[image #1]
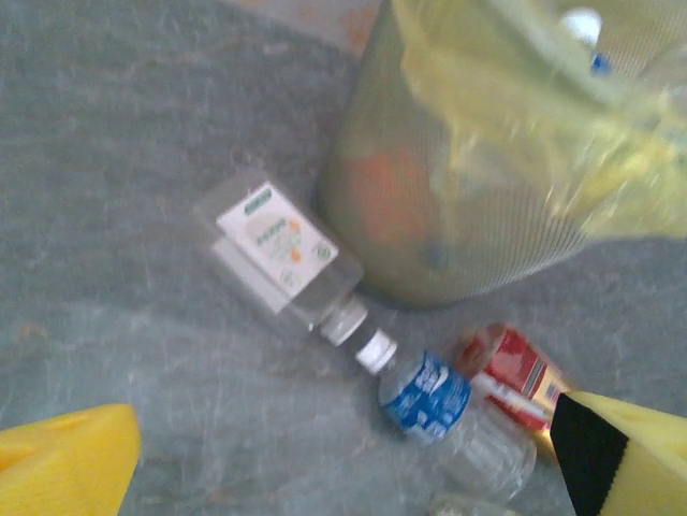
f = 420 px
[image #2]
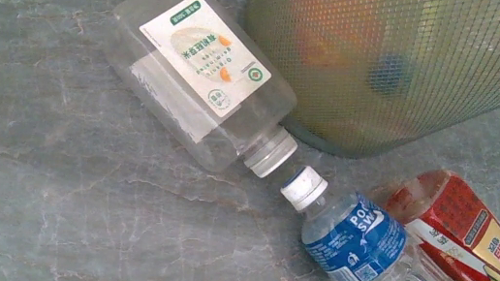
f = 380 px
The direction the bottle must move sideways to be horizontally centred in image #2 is left.
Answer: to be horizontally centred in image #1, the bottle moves left.
